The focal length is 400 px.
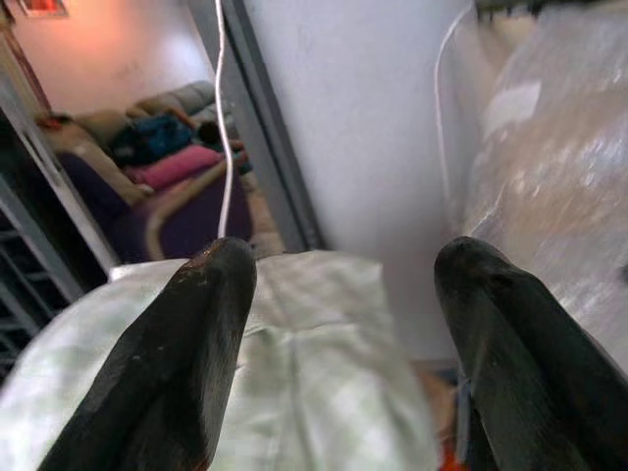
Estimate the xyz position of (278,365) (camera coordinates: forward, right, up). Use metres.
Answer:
(0.254, -0.025, -0.084)

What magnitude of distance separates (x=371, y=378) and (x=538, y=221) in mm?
144

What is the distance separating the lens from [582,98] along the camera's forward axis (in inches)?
9.60

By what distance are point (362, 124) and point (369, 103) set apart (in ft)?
0.136

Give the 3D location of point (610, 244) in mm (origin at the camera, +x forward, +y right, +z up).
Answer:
(237, 176, -6)

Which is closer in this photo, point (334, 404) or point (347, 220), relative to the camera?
point (334, 404)

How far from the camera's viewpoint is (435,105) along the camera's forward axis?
739 millimetres

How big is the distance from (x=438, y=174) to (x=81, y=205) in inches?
37.27

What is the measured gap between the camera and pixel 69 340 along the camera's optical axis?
0.253 m

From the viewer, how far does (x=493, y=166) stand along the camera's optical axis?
26.3 centimetres

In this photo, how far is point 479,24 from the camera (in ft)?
1.602

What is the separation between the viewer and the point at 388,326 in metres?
0.337

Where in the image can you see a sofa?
[126, 232]

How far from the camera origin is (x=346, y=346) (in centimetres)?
27.9

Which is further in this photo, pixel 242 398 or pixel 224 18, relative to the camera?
pixel 224 18

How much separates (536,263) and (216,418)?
243mm

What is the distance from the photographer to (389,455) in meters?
0.230
